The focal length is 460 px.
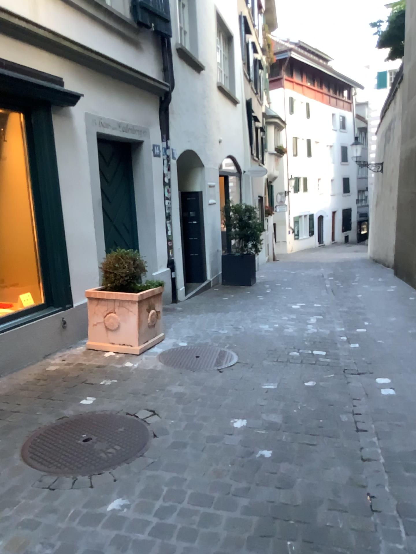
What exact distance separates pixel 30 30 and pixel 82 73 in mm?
743

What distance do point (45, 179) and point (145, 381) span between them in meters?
2.02

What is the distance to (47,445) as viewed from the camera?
8.26 feet

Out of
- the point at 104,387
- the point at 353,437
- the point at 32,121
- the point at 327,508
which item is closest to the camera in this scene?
the point at 327,508

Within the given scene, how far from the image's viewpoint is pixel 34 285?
4.65 meters

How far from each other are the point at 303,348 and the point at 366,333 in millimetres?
940

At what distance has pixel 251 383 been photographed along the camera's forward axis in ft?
11.2

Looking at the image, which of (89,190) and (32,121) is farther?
(89,190)

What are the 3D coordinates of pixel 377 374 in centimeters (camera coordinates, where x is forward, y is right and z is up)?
(356, 132, -80)

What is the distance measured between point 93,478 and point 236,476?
0.68m

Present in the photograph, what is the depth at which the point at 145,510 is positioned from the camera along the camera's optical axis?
1.93 m

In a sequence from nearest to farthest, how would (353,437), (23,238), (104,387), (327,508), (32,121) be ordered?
(327,508), (353,437), (104,387), (32,121), (23,238)

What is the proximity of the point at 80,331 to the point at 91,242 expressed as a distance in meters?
0.95

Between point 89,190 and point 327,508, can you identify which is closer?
point 327,508

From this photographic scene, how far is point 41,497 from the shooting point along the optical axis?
6.66 ft

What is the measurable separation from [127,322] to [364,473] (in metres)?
2.48

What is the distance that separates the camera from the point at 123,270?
420 centimetres

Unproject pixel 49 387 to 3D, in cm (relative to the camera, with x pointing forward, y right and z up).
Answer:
(335, -115, -85)

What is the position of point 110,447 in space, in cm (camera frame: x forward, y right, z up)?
(249, -52, -96)

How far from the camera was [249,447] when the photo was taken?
2436 millimetres

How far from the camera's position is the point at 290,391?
3.22 m

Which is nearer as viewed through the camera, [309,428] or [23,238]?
[309,428]

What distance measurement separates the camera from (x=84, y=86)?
454 cm
